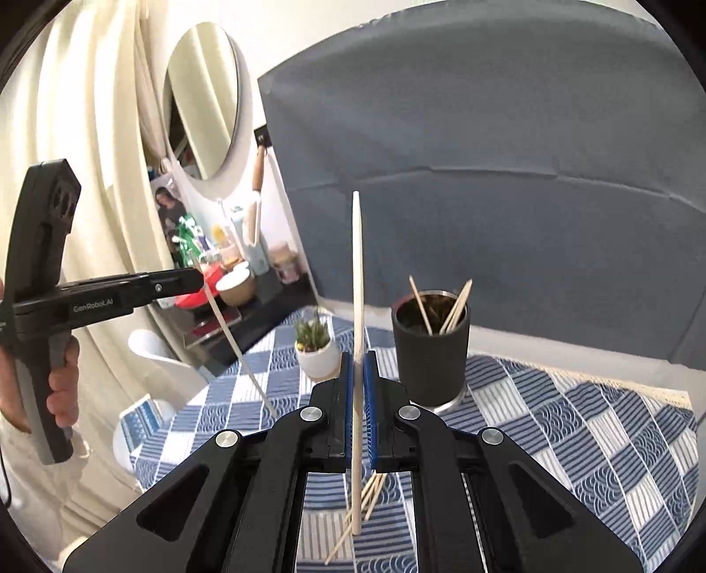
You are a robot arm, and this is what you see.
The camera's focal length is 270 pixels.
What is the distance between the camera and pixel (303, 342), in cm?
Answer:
46.7
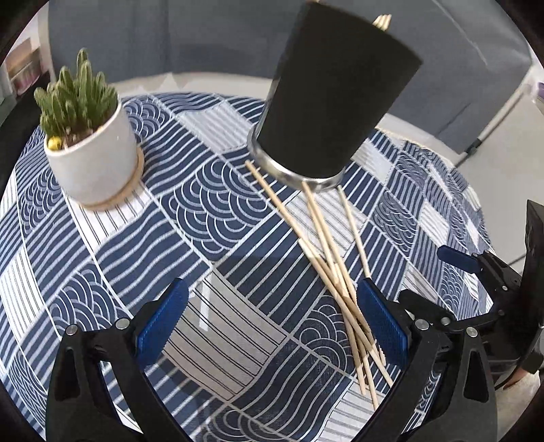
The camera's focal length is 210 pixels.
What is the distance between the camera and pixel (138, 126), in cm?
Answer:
18.4
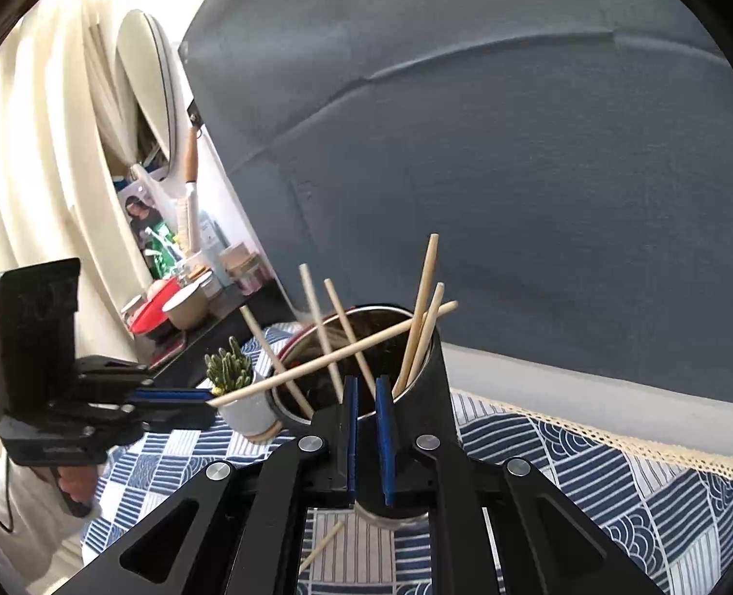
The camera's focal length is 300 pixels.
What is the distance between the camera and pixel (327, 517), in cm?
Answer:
22.0
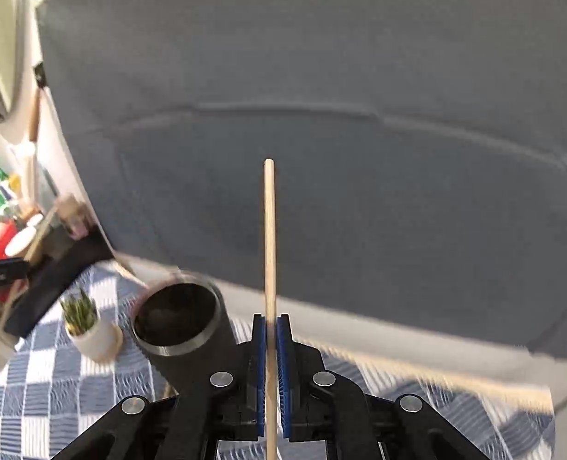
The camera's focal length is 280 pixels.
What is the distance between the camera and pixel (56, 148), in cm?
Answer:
46.8
